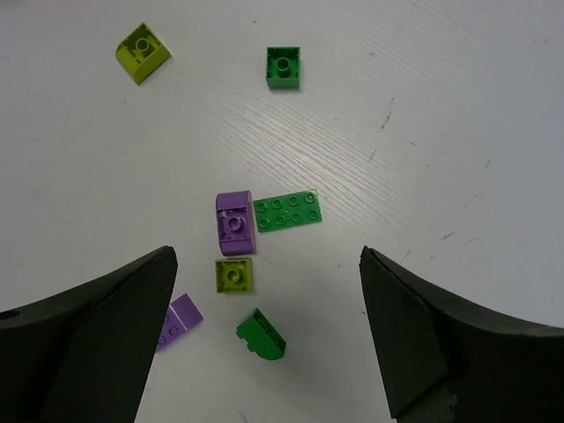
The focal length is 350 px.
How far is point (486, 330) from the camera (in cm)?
6.3
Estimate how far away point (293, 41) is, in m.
0.347
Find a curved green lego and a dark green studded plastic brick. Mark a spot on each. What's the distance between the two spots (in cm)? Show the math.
Curved green lego: pixel (142, 52), depth ≈ 33.8 cm
Dark green studded plastic brick: pixel (296, 209), depth ≈ 33.7 cm
Offset in the image plane ≈ 21.7 cm
Depth offset = 33.8 - 33.7 = 0.1 cm
Distance = sqrt(offset in the image plane^2 + depth offset^2) = sqrt(21.7^2 + 0.1^2) = 21.7 cm
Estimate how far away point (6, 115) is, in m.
0.372
